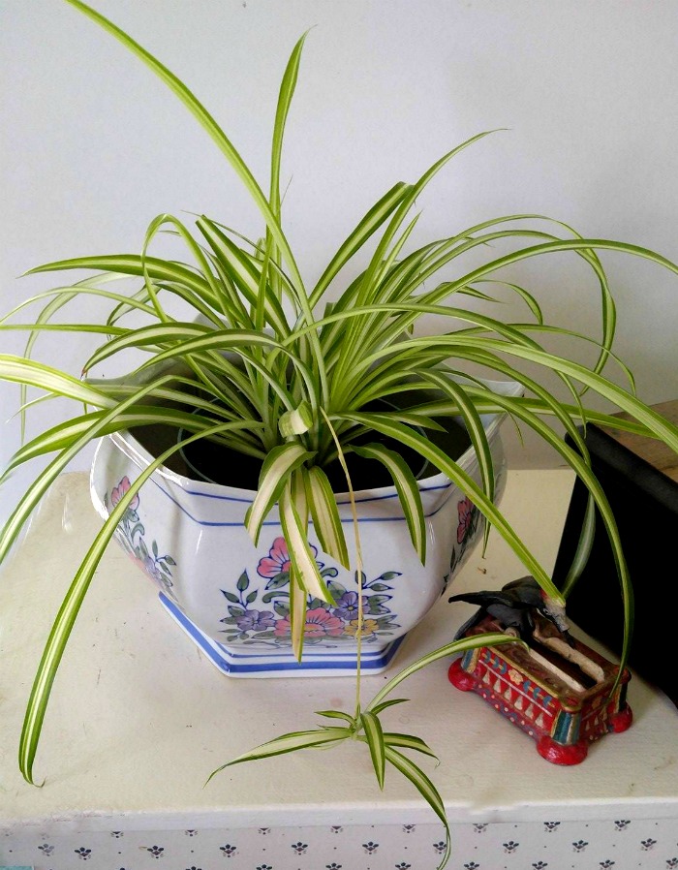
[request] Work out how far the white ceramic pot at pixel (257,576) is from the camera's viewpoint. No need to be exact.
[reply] around 0.91 meters
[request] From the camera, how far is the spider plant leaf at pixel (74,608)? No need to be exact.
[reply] around 0.83 meters
